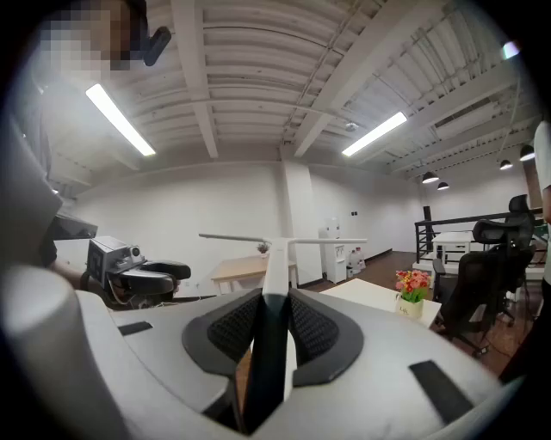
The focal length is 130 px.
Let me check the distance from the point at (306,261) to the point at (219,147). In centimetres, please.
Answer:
286.2 cm
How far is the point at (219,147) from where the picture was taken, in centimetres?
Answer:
Looks like 231.5 cm.
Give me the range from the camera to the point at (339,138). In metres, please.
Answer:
Close to 2.492 m.
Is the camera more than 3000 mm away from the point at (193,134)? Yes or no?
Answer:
no
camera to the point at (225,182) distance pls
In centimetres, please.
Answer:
Close to 236.2 cm.
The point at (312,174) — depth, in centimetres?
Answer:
Around 288.0 cm.
